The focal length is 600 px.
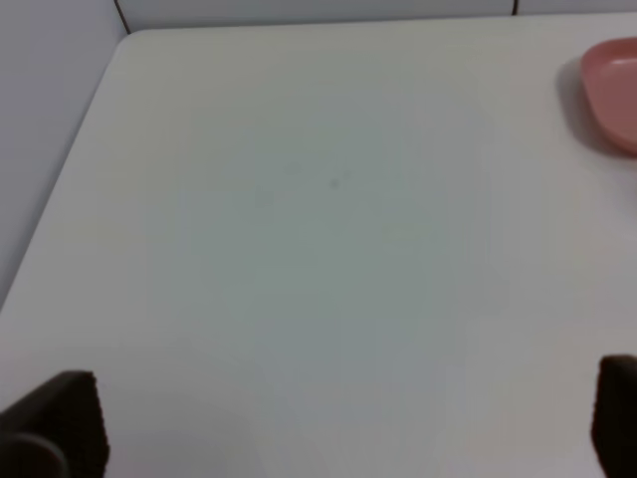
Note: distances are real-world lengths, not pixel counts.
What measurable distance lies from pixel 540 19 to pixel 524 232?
281mm

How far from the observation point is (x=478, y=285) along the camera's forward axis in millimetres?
410

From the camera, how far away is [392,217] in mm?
453

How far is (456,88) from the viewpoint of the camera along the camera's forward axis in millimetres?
548

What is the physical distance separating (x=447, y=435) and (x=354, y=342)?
8.0cm

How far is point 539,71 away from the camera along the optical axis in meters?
0.554

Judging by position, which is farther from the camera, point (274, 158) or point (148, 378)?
point (274, 158)

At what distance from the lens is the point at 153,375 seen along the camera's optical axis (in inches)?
15.05

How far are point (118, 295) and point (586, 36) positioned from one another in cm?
48.5

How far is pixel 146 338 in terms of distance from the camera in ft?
1.315

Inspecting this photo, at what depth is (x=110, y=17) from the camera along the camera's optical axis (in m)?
0.616

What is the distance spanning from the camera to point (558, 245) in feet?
1.402

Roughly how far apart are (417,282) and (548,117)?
208 mm

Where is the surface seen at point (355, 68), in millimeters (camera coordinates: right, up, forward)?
(30, 166, 577)

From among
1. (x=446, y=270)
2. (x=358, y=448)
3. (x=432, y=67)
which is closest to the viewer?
(x=358, y=448)

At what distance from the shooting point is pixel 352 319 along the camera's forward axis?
39.8 centimetres

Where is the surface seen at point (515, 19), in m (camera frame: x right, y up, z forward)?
(0.190, 0.222, 0.608)

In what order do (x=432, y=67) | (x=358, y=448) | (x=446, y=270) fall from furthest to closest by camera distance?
(x=432, y=67), (x=446, y=270), (x=358, y=448)

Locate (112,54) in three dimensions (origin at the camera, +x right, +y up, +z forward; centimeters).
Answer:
(-21.5, 19.1, 61.9)

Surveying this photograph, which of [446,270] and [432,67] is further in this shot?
[432,67]

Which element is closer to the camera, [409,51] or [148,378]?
[148,378]

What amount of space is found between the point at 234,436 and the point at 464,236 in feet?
0.693

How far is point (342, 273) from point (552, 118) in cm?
23.7
